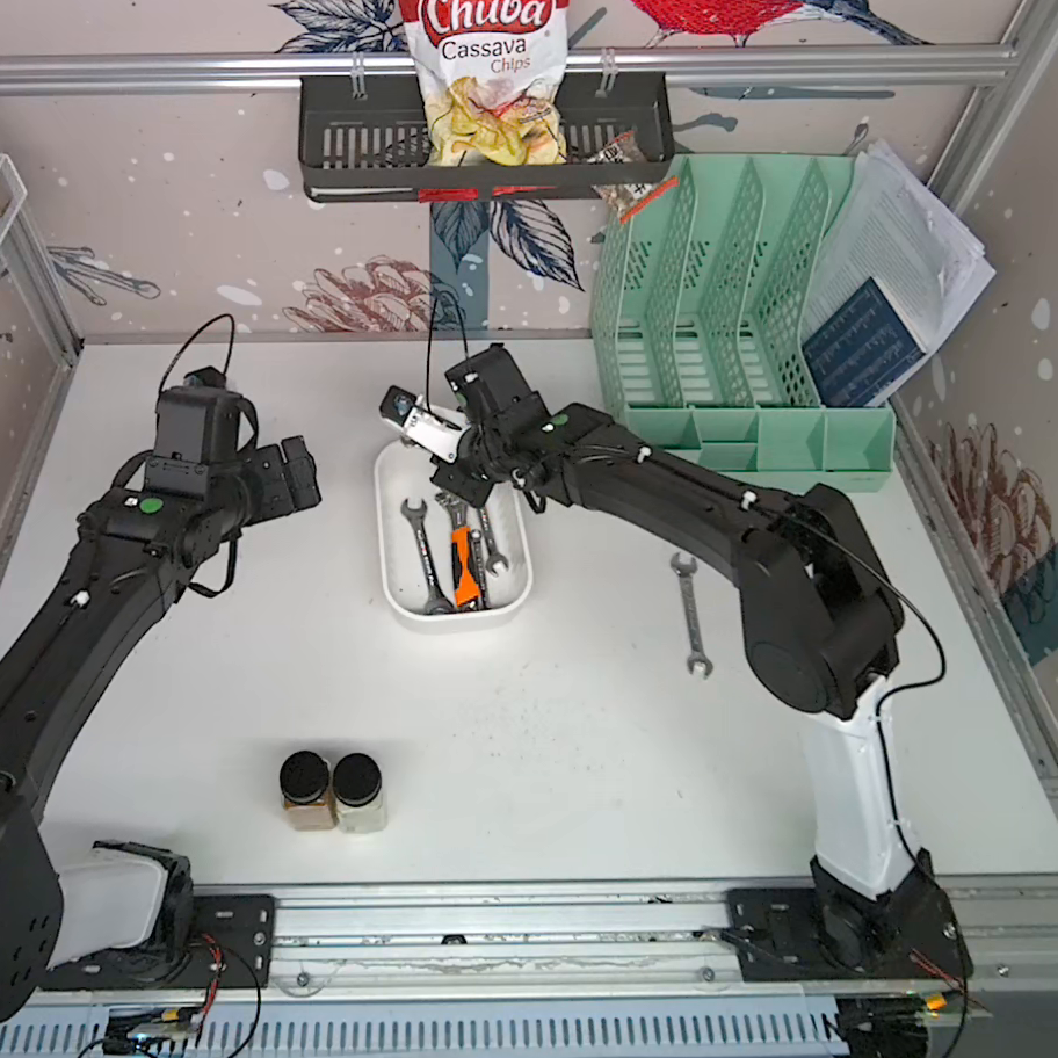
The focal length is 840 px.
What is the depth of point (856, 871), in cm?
63.5
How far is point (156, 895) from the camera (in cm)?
63.9
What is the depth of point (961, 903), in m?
0.78
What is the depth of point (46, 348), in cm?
124.9
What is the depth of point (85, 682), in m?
0.49
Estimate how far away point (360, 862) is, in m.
0.81
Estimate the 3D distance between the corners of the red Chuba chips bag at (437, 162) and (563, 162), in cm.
13.4
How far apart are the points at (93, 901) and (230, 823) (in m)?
0.28
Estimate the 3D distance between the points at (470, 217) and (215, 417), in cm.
61.4
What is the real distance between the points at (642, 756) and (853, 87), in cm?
81.3
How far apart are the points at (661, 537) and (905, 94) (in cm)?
72.4
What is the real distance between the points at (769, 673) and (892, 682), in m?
0.08
